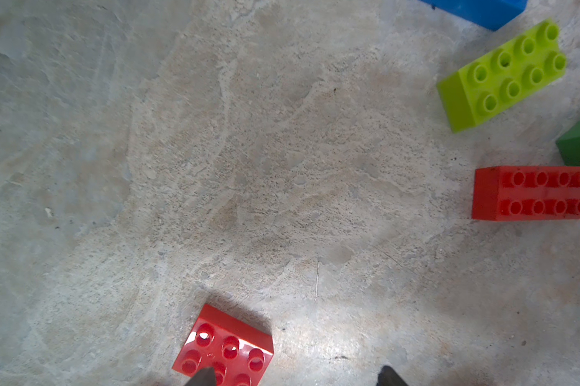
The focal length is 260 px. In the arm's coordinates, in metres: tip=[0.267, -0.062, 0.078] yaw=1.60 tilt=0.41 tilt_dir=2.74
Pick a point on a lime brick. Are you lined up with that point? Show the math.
Lime brick: pixel (527, 62)
Going straight down, the gripper lands at: (277, 304)
Error right in the image ≈ 0.142 m
Error up in the image ≈ 0.133 m
Image right, in the arm's axes = (cos(yaw), sin(yaw)) = (cos(1.60), sin(1.60)) = (-0.029, 1.000)
Image up, in the arm's axes = (-sin(yaw), cos(yaw)) = (-1.000, -0.029)
Move = error right × image right + error up × image up = 0.142 × (-0.029, 1.000) + 0.133 × (-1.000, -0.029) = (-0.137, 0.138) m
Target = tip + move = (0.267, -0.062) + (-0.137, 0.138) = (0.130, 0.076) m
Distance to move = √((-0.137)² + 0.138²) = 0.194 m
Lined up (within 0.02 m)? 0.194 ≥ 0.02, so no
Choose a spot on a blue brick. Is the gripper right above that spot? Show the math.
Blue brick: pixel (488, 7)
Going straight down, the gripper lands at: (277, 304)
Error right in the image ≈ 0.120 m
Error up in the image ≈ 0.162 m
Image right, in the arm's axes = (cos(yaw), sin(yaw)) = (cos(1.60), sin(1.60)) = (-0.029, 1.000)
Image up, in the arm's axes = (-sin(yaw), cos(yaw)) = (-1.000, -0.029)
Move = error right × image right + error up × image up = 0.120 × (-0.029, 1.000) + 0.162 × (-1.000, -0.029) = (-0.165, 0.115) m
Target = tip + move = (0.267, -0.062) + (-0.165, 0.115) = (0.102, 0.053) m
Distance to move = √((-0.165)² + 0.115²) = 0.201 m
Lined up (within 0.02 m)? 0.201 ≥ 0.02, so no
